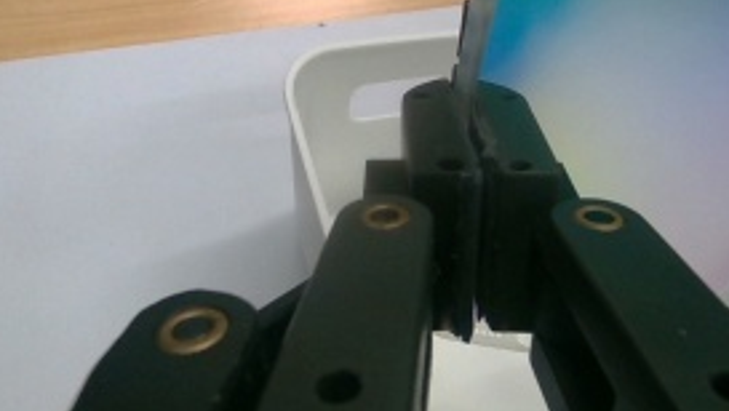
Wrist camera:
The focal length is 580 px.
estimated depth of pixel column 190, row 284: 25.4 centimeters
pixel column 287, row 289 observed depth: 25.7 centimeters
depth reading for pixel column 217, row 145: 29.0 centimeters
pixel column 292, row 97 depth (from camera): 18.8 centimeters
